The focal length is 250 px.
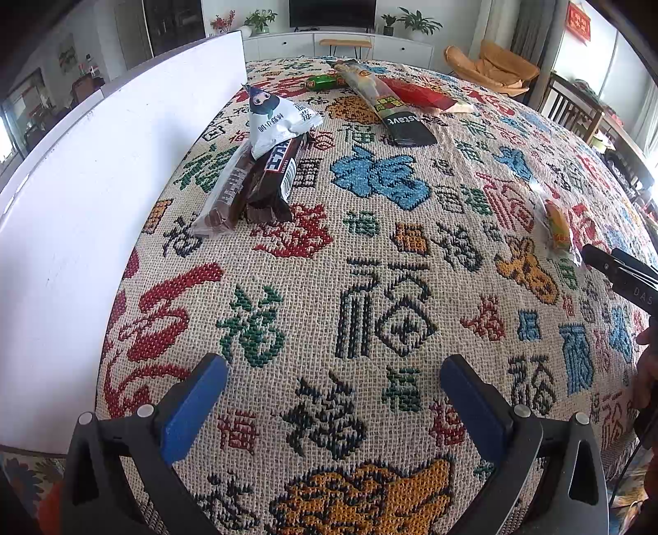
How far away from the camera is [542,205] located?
177 millimetres

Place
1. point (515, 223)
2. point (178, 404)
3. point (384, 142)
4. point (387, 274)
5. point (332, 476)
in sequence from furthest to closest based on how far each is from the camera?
1. point (384, 142)
2. point (515, 223)
3. point (387, 274)
4. point (332, 476)
5. point (178, 404)

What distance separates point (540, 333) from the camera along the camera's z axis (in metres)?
0.12

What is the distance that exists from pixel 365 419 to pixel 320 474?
0.108 ft

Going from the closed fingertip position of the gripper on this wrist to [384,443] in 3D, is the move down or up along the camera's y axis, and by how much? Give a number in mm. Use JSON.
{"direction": "down", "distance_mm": 36}

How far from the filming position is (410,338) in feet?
0.39

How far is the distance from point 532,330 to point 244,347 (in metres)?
0.17

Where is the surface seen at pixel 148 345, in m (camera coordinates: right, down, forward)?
(-0.103, 0.034, 0.110)

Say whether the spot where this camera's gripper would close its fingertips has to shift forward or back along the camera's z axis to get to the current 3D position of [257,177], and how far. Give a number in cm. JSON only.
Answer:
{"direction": "forward", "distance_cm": 2.2}

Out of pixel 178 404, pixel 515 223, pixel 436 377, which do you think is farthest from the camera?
pixel 515 223

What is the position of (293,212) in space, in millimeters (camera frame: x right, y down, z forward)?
(-25, -45, 156)

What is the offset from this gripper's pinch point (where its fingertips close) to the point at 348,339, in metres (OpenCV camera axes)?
(0.007, -0.008, -0.013)

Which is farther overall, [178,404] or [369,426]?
[369,426]

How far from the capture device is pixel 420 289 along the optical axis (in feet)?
0.43

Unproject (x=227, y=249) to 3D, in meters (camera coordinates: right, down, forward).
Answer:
(-0.063, -0.020, 0.141)

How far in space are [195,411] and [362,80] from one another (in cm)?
33.7

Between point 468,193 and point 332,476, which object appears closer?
point 332,476

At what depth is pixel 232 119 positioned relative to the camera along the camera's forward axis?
0.739 ft

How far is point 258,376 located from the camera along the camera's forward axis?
108 millimetres

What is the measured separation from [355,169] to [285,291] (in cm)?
11.1

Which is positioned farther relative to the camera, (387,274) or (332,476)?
(387,274)

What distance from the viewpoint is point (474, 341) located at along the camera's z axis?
0.12 meters

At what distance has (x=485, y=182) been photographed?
182 mm

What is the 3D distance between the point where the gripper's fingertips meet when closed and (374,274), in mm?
45

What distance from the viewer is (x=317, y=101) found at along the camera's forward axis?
24.2 cm

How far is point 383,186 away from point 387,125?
8.6cm

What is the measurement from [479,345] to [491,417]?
61 millimetres
